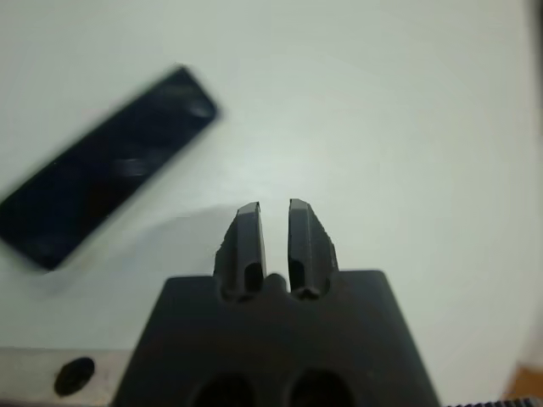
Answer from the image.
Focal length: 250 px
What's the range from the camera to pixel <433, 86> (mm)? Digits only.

231

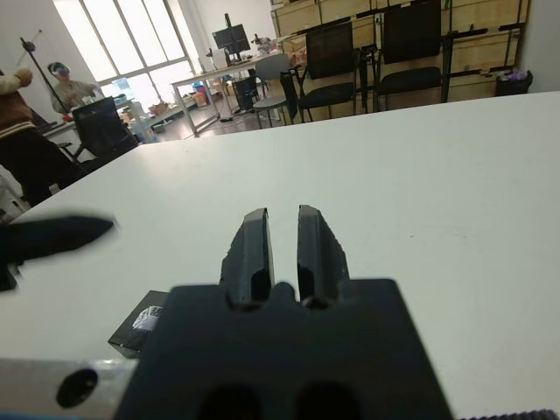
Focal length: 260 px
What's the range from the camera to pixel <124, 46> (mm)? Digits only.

3800

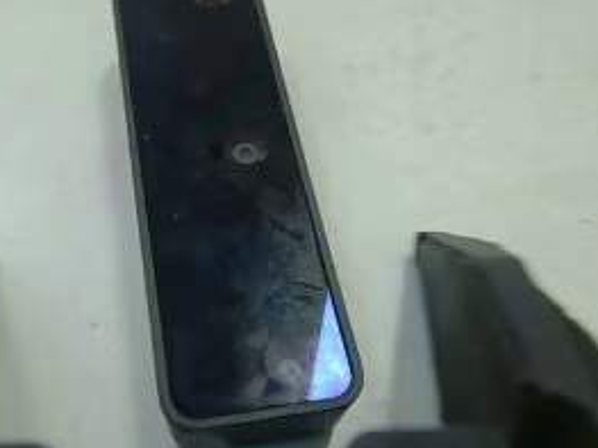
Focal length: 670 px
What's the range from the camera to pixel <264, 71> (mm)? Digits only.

118

